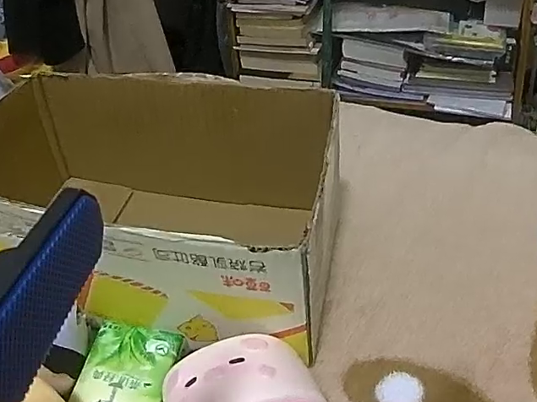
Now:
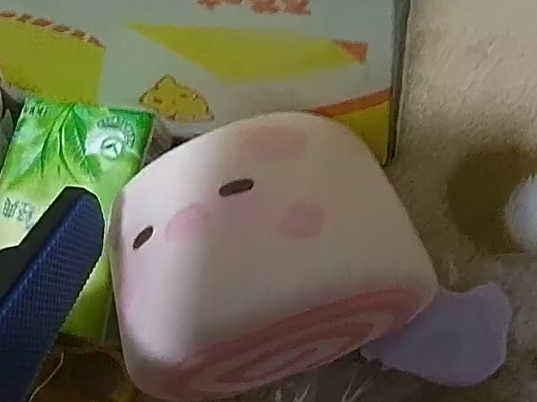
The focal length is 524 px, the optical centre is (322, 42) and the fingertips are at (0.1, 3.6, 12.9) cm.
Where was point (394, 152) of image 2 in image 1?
[314, 359]
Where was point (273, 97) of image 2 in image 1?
[253, 327]
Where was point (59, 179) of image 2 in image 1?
[131, 362]
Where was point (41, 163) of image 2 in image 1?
[118, 353]
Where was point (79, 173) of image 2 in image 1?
[143, 360]
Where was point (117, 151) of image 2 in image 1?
[165, 351]
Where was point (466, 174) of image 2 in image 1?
[353, 370]
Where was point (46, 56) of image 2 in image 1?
[128, 299]
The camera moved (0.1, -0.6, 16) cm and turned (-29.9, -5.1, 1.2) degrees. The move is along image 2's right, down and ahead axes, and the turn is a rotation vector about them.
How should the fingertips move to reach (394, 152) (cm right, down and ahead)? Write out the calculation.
In image 1: (314, 359)
Lens distortion: too large to triangulate
Depth ≈ 16.1 cm
Right of the camera = (x − centre x) × depth ÷ focal length = (394 − 322) × 16.1 ÷ 524 = 2.2 cm
Down from the camera = (y − centre y) × depth ÷ focal length = (152 − 42) × 16.1 ÷ 524 = 3.4 cm
Offset = (right, down, depth) − fingertips = (2.2, 3.4, 16.1) − (0.1, 3.6, 12.9) = (2.1, -0.2, 3.2) cm
Between the fingers? no
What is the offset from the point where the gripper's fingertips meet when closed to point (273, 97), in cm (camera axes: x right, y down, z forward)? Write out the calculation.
In image 1: (253, 327)
Lens distortion: too large to triangulate
Depth ≈ 13.6 cm
Right of the camera = (x − centre x) × depth ÷ focal length = (273 − 322) × 13.6 ÷ 524 = -1.3 cm
Down from the camera = (y − centre y) × depth ÷ focal length = (97 − 42) × 13.6 ÷ 524 = 1.4 cm
Offset = (right, down, depth) − fingertips = (-1.3, 1.4, 13.6) − (0.1, 3.6, 12.9) = (-1.4, -2.2, 0.7) cm
Between the fingers? no
